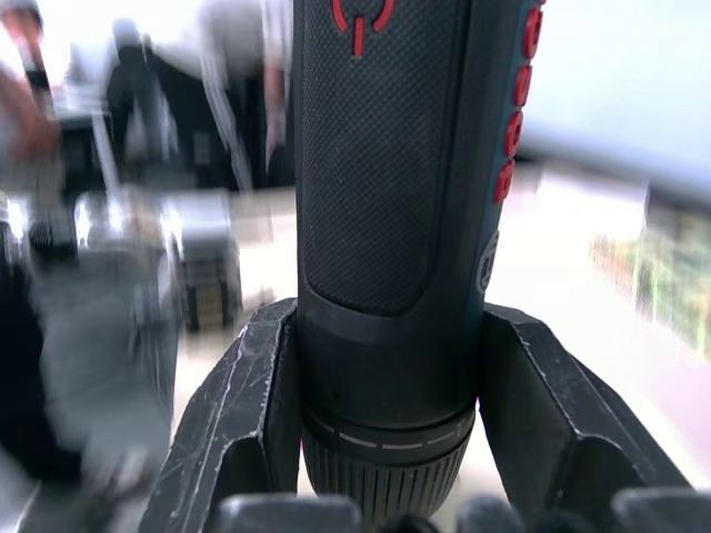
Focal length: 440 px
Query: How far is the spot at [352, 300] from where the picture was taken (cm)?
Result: 7 centimetres
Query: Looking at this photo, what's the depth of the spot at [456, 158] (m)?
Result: 0.06 metres
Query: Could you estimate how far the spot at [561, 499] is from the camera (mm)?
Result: 61 millimetres
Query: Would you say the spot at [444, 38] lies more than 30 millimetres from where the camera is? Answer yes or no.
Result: yes
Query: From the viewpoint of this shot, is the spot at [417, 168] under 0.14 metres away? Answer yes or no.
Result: yes
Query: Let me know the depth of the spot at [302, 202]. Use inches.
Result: 3 inches
